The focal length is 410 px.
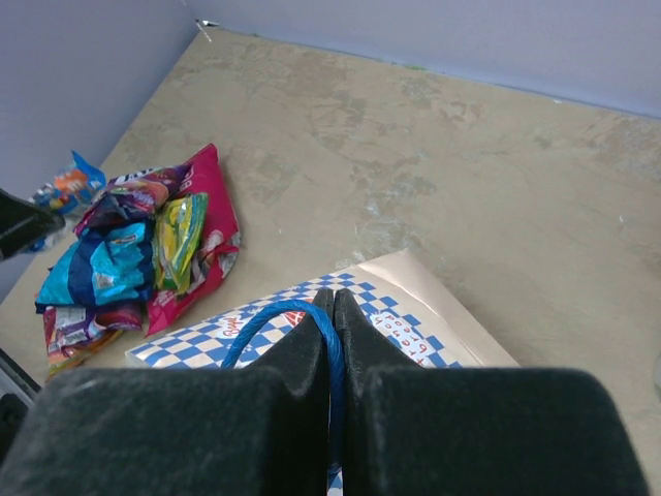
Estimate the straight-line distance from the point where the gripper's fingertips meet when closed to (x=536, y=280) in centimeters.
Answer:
39.4

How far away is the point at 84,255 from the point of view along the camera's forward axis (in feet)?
1.748

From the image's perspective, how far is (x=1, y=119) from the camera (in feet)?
2.074

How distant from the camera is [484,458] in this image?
2.9 centimetres

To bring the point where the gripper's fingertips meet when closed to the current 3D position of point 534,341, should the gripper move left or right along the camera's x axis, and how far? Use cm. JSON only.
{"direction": "right", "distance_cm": 21.9}

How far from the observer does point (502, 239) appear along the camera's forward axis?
1.628 ft

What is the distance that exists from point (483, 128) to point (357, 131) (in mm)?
182

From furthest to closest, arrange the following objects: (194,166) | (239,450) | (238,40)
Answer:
(238,40) > (194,166) > (239,450)

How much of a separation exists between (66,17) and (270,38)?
33.3cm

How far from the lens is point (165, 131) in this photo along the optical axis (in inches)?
29.28

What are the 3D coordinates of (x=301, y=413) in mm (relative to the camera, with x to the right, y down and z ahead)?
(-4, 19, 48)

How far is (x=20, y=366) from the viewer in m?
0.641

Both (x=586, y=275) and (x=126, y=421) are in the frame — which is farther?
(x=586, y=275)

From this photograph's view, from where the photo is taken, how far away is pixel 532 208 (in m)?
0.500

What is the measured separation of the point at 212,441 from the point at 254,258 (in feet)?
1.863

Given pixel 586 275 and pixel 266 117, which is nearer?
pixel 586 275

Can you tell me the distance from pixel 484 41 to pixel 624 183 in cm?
25.5

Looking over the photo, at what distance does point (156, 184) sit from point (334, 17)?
0.383 metres

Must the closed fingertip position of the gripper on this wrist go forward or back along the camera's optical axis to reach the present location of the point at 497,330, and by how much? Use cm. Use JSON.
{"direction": "forward", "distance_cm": 31.1}

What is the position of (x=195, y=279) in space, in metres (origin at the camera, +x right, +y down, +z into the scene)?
(-0.187, 0.034, 0.535)

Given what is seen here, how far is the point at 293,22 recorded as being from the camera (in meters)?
0.701

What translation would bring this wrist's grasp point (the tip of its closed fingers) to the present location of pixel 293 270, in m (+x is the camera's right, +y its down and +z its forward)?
(-0.059, 0.007, 0.413)

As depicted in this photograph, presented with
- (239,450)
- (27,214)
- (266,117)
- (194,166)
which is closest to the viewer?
(239,450)

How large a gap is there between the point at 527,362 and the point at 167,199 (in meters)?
0.510

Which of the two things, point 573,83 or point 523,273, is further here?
point 573,83

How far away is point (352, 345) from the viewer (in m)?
0.091

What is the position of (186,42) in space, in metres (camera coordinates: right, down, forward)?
(-0.319, -0.444, 0.847)
